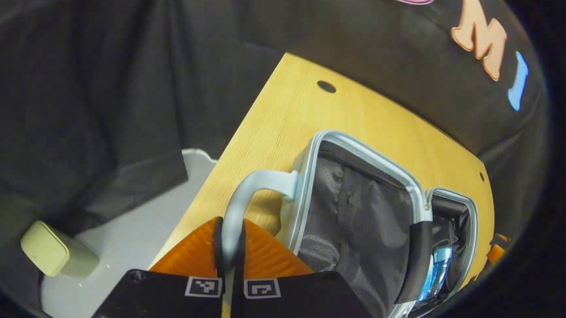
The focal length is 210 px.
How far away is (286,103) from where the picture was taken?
15.80 inches

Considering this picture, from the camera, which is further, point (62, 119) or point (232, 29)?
point (232, 29)

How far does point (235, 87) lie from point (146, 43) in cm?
34.6

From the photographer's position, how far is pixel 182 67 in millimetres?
544

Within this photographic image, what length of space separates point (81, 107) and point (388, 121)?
77.4cm

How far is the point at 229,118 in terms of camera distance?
0.789 metres

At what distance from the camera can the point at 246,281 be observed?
7.0cm

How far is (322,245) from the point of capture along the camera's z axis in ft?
0.682

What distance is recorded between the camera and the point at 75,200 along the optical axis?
1.374 feet

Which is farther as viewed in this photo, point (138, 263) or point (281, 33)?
point (138, 263)

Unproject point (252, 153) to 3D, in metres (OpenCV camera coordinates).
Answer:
(-0.043, -0.008, 0.299)

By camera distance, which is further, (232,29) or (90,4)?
(232,29)

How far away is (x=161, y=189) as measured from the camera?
83.4 cm

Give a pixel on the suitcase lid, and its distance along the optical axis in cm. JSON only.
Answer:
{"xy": [353, 218], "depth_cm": 25.6}

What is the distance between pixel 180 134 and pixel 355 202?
762 mm

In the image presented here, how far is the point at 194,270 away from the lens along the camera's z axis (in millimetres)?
76

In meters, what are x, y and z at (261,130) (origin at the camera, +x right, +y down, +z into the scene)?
(-0.034, -0.053, 0.334)

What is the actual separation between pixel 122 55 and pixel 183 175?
0.696 m

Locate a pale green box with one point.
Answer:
(55,249)

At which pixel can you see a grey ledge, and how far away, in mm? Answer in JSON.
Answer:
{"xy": [124, 243], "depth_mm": 673}
